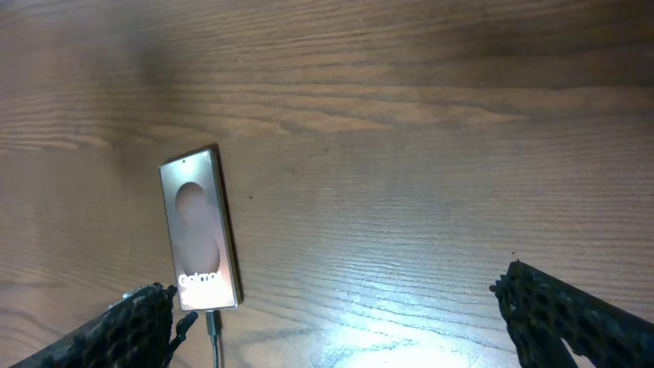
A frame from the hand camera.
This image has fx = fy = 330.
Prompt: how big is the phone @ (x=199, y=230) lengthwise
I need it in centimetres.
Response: 16.4 centimetres

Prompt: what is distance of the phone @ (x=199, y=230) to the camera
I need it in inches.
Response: 13.5 inches

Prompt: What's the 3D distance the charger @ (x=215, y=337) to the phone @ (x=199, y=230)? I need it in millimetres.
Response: 112 millimetres

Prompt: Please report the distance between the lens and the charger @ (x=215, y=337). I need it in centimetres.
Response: 34.0 centimetres

